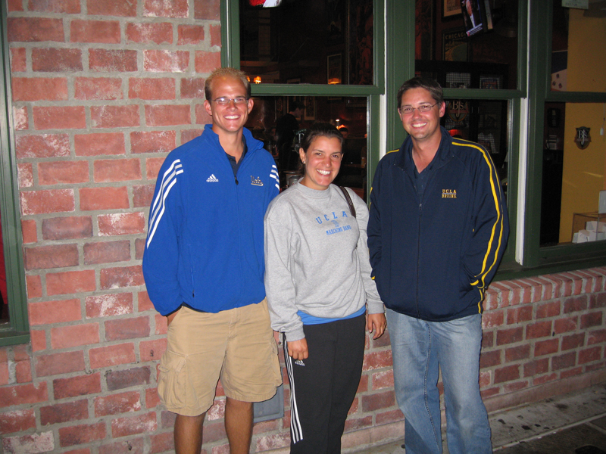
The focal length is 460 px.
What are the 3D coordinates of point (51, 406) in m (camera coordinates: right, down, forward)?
(-1.27, 0.91, 2.33)

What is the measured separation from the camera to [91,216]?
2.30 m

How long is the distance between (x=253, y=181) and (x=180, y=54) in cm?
78

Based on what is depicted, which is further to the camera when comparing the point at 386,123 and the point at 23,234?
the point at 386,123

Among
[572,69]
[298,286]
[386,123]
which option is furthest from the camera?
[572,69]

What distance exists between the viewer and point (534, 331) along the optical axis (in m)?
3.27

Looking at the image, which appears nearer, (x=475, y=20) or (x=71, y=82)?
(x=71, y=82)

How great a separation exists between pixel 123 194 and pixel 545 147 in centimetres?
322

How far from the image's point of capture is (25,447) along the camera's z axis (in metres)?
2.31

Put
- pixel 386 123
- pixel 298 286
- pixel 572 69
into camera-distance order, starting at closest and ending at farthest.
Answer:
pixel 298 286 < pixel 386 123 < pixel 572 69

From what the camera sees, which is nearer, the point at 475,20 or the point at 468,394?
the point at 468,394

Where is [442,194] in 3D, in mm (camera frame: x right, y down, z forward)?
(653, -155, 2168)

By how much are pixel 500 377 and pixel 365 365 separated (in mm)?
1068

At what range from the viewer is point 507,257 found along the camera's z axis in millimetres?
3338

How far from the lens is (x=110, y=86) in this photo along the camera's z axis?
2.27 metres

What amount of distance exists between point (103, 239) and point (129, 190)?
28 cm

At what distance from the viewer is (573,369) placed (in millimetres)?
3457

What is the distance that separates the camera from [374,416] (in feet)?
9.63

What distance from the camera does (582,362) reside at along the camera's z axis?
3484 millimetres

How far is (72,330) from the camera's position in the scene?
233 cm

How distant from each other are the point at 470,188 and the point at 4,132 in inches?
86.6

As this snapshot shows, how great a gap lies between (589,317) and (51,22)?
391cm

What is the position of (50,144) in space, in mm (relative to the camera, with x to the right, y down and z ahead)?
(-1210, -394, 2209)
